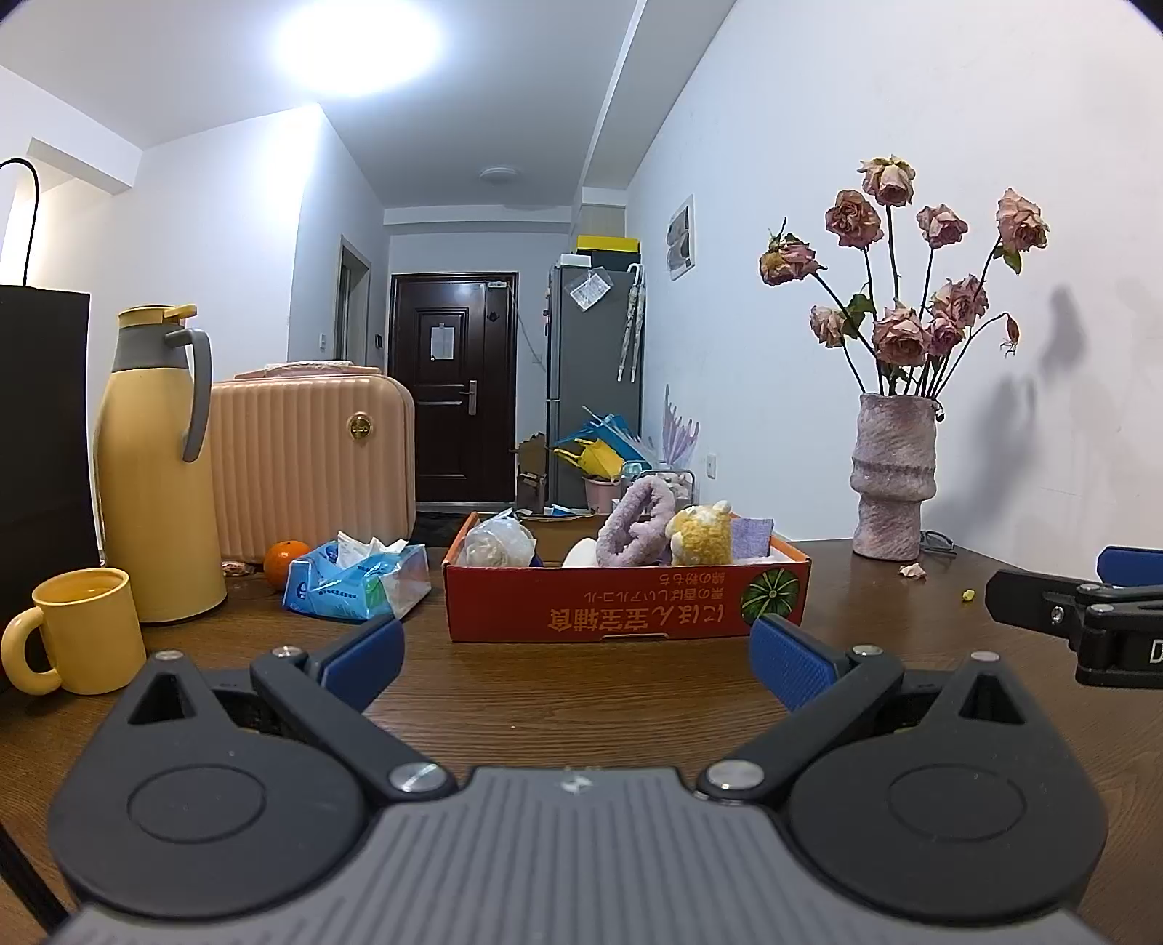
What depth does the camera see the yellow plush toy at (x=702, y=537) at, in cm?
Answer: 44.8 cm from the camera.
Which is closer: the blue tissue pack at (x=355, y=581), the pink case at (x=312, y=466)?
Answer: The blue tissue pack is closer to the camera.
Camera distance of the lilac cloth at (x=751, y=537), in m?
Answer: Its depth is about 0.554 m.
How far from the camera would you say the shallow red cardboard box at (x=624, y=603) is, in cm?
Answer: Close to 45.3 cm.
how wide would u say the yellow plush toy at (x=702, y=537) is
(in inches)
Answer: Maybe 2.2 in.
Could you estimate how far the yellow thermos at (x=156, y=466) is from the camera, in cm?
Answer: Around 39.3 cm.
